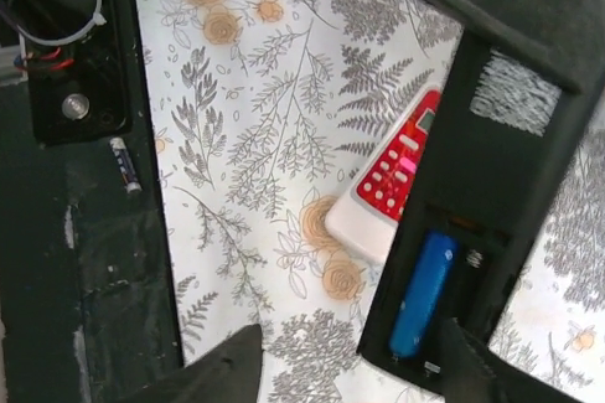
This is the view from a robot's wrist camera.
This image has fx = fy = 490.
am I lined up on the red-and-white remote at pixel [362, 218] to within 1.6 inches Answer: no
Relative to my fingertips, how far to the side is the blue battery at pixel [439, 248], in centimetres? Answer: Best guess: 2.6 centimetres to the right.
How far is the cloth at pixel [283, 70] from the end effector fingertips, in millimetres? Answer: The cloth at pixel [283, 70] is 277 millimetres away.
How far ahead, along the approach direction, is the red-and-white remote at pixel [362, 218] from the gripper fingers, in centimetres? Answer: 15.6 centimetres ahead.
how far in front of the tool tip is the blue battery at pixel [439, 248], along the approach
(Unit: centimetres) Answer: About 1.6 centimetres, forward only.
